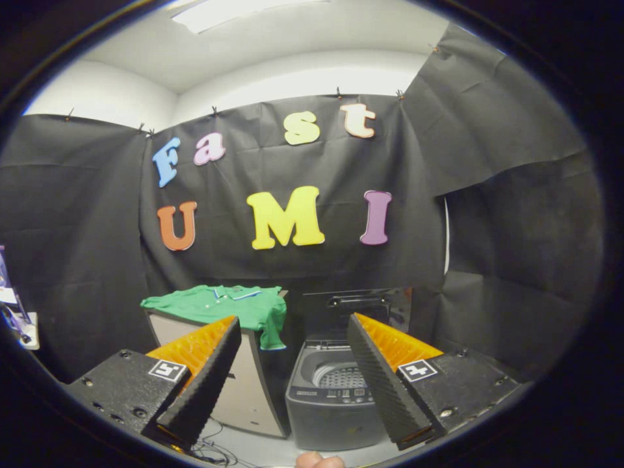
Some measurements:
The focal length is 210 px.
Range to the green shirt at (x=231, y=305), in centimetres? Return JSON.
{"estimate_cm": 51.3}

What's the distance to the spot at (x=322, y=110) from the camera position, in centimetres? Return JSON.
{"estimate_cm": 97.3}

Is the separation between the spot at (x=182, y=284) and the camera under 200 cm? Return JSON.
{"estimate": true}

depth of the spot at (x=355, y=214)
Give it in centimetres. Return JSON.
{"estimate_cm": 96.1}

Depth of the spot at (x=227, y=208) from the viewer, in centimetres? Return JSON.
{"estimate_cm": 102.5}

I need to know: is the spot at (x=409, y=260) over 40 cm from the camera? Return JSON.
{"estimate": true}

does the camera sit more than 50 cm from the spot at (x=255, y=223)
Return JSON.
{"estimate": true}

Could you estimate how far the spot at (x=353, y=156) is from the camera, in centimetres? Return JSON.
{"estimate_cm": 94.2}

